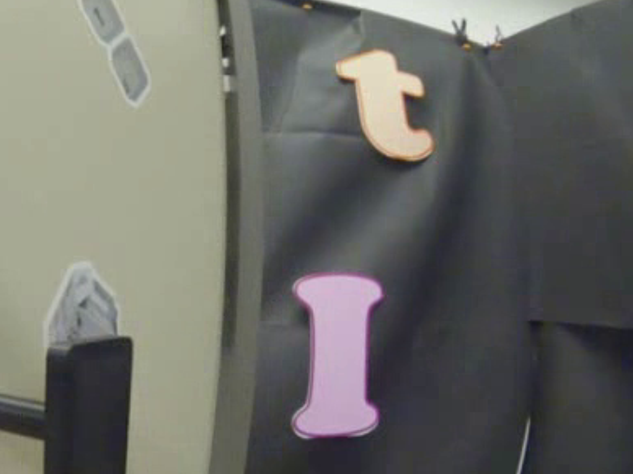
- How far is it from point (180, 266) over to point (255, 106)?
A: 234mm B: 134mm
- B
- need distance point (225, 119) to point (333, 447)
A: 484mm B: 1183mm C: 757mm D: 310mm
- C
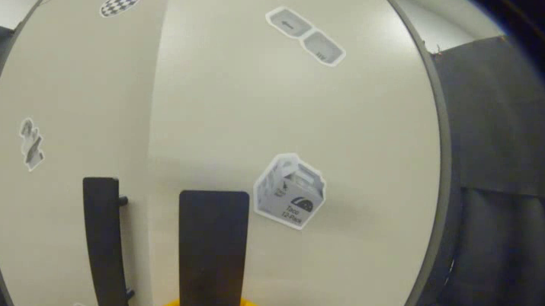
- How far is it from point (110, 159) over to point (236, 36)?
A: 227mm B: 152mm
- B
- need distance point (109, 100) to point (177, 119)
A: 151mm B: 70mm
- B
